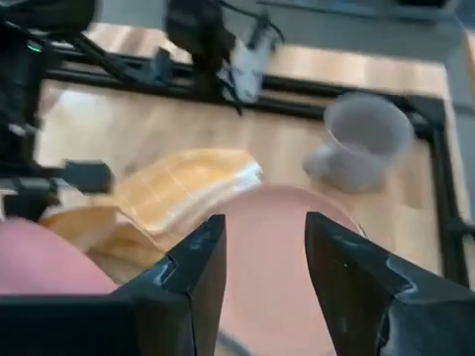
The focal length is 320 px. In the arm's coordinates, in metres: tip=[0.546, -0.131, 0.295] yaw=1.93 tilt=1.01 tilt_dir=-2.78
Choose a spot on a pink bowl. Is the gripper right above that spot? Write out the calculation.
Pink bowl: at (260, 237)
Going straight down, the gripper lands: below the image
Offset right in the image ≈ 0.028 m
Offset up in the image ≈ 0.132 m
Image right, in the arm's axes = (cos(yaw), sin(yaw)) = (cos(1.93), sin(1.93)) = (-0.352, 0.936)
Image up, in the arm's axes = (-sin(yaw), cos(yaw)) = (-0.936, -0.352)
Move = offset right × image right + offset up × image up = 0.028 × (-0.352, 0.936) + 0.132 × (-0.936, -0.352) = (-0.133, -0.020) m
New position = tip + move = (0.546, -0.131) + (-0.133, -0.020) = (0.413, -0.151) m
Distance to move = √((-0.133)² + (-0.020)²) = 0.134 m
Lined up (within 0.02 m)? 0.134 ≥ 0.02, so no
